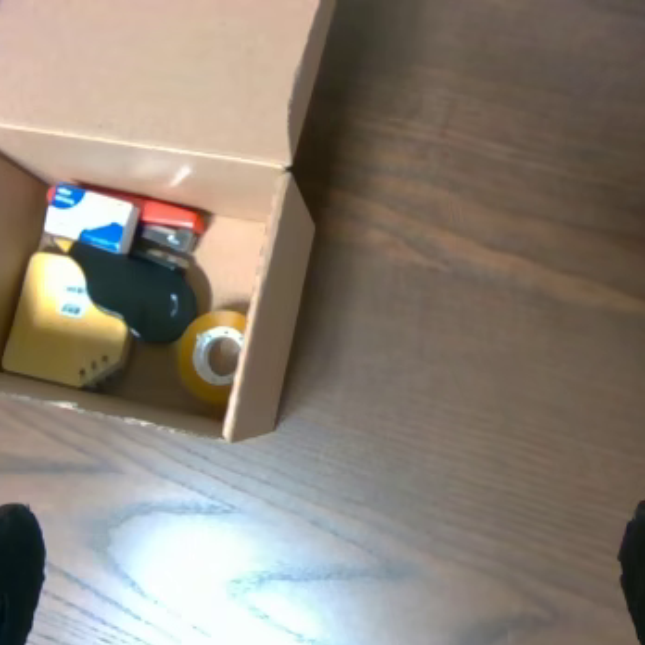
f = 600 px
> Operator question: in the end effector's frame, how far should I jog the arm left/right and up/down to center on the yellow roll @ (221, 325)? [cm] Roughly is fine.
6 to the left, then 8 down
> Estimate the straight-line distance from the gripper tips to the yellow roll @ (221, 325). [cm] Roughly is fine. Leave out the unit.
28
